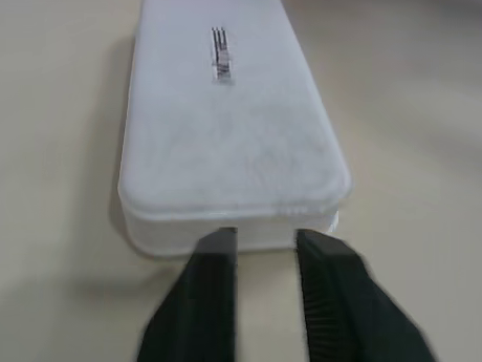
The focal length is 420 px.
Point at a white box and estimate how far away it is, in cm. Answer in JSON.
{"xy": [232, 146], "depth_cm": 14.4}
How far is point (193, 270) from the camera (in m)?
0.076
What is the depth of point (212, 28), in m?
0.192
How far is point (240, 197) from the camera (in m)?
0.131
